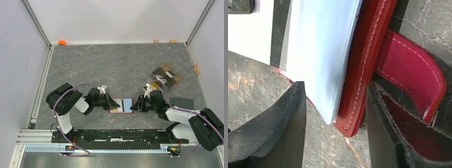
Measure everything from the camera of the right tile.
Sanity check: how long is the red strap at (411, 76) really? Approx. 3.4 cm.
